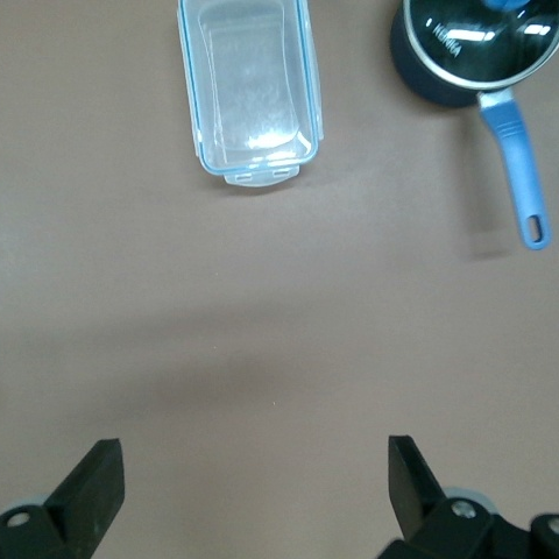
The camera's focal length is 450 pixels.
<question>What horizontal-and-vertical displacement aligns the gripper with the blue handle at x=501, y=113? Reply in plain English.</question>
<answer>The horizontal and vertical correction to target the blue handle at x=501, y=113 is 9.3 inches to the right and 7.8 inches up.</answer>
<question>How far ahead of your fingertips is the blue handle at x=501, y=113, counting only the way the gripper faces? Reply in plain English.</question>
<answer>The remaining forward travel before the fingers are even with the blue handle at x=501, y=113 is 12.7 inches.</answer>
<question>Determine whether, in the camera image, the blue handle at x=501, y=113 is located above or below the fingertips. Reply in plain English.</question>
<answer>In the camera image, the blue handle at x=501, y=113 is above the fingertips.</answer>
